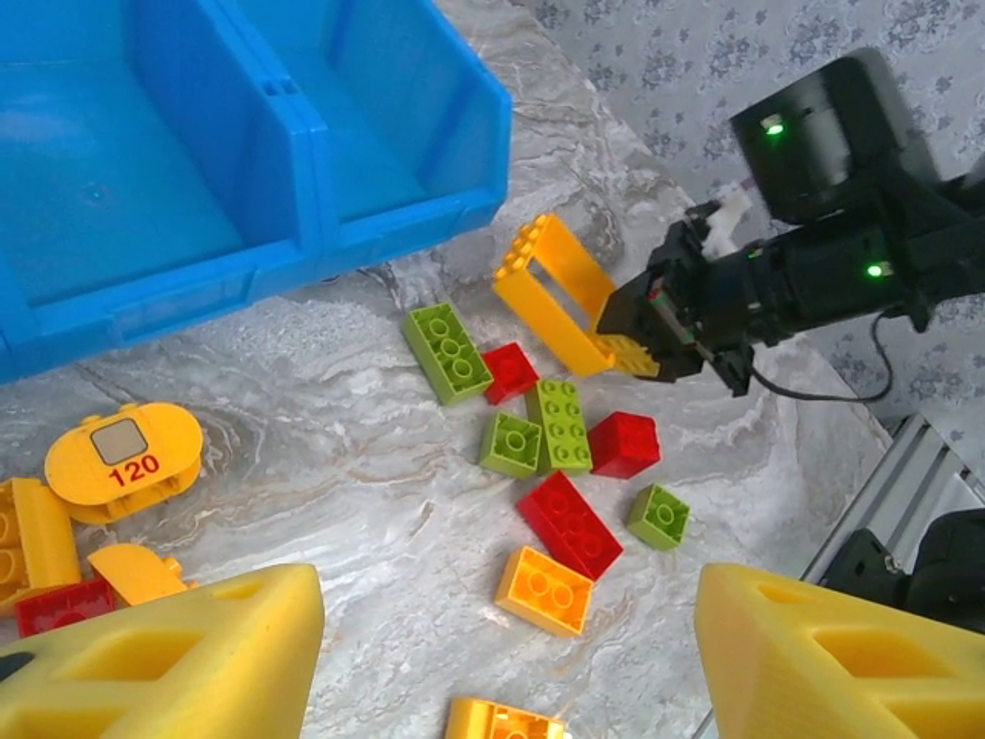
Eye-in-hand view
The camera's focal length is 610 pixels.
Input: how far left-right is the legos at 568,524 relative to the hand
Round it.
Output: Right 0.04 meters
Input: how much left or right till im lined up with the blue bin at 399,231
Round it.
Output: Left 0.07 meters
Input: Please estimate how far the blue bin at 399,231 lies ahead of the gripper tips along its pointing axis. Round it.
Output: 0.32 meters
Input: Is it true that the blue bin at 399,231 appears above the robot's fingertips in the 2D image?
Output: Yes
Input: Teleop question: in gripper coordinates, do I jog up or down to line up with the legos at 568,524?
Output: Down
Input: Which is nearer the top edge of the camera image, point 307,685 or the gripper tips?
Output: The gripper tips
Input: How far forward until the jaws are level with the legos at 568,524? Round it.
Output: 0.22 meters
